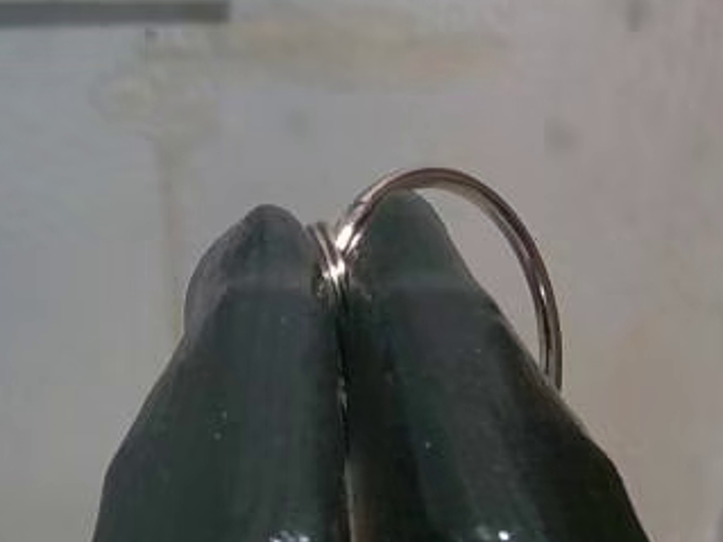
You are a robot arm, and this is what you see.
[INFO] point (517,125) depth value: 17.4 inches
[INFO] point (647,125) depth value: 17.7 inches
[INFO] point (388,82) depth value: 16.7 inches
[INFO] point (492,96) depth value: 17.1 inches
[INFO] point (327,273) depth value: 3.4 inches
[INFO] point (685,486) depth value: 21.6 inches
